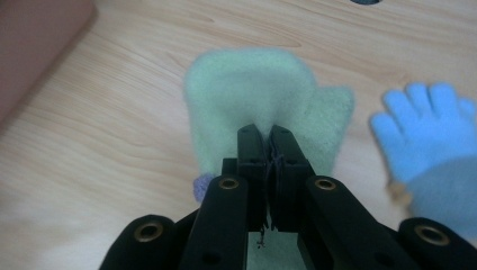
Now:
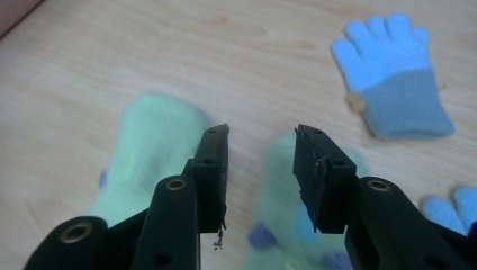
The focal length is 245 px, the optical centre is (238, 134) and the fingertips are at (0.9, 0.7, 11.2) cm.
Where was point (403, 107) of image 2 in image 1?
[454, 206]
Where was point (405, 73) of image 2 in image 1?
[454, 160]
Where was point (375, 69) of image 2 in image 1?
[420, 152]
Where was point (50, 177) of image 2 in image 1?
out of view
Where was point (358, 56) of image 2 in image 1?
[400, 136]
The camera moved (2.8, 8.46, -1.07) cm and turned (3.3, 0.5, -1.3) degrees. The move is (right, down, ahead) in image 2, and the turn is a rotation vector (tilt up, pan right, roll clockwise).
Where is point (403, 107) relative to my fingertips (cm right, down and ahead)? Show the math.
Match in image 1: (454, 206)
Lens distortion: small
Without the rotation = (454, 206) rotated by (-3.3, -0.5, 1.3) degrees = (452, 226)
Disparity in y = 226 - 107 = 119 px
Pixels from centre = 226 - 134 = 92 px
Depth = (focal length × move down - pixels from centre × move ahead) / disparity = (245 × 8.46 - 92 × (-1.07)) / 119 = (2072.7 - (-98.44)) / 119 = 2171.14 / 119 = 18.2 cm
Right of the camera = (x - centre x) × depth / focal length = (403 - 238) × 18.2 / 245 = 12.3 cm
Down from the camera = (y - centre y) × depth / focal length = (107 - 134) × 18.2 / 245 = -2.0 cm
Offset = (right, down, depth) - fingertips = (12.3, -2.0, 18.2) - (0.9, 0.7, 11.2) = (11.4, -2.7, 7.0) cm
Between the fingers? no
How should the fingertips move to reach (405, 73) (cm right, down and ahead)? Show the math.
Match in image 1: (454, 160)
Lens distortion: small
Without the rotation = (454, 160) rotated by (-3.3, -0.5, 1.3) degrees = (451, 179)
Disparity in y = 179 - 73 = 106 px
Pixels from centre = 179 - 134 = 45 px
Depth = (focal length × move down - pixels from centre × move ahead) / disparity = (245 × 8.46 - 45 × (-1.07)) / 106 = (2072.7 - (-48.15)) / 106 = 2120.85 / 106 = 20.0 cm
Right of the camera ≈ 13.8 cm
Down from the camera ≈ -5.0 cm
Offset = (right, down, depth) - fingertips = (13.8, -5.0, 20.0) - (0.9, 0.7, 11.2) = (12.9, -5.7, 8.8) cm
Between the fingers? no
